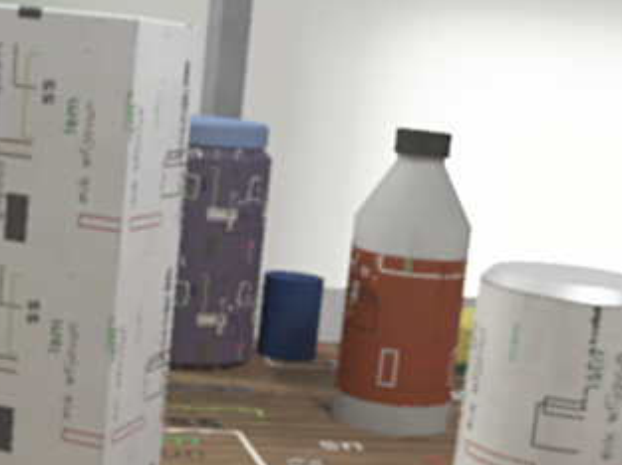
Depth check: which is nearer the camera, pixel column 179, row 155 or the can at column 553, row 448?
The can at column 553, row 448.
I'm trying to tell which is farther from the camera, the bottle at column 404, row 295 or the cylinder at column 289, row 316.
The cylinder.
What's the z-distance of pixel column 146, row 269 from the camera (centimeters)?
51.0 cm.
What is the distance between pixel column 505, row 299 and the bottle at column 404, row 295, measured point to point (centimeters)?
23.6 cm.
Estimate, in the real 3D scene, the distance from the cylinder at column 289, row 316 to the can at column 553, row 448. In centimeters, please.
40.2 cm.
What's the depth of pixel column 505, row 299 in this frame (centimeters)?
43.4 cm.
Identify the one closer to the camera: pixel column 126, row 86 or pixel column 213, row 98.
Pixel column 126, row 86.
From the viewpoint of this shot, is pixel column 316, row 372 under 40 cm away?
No.
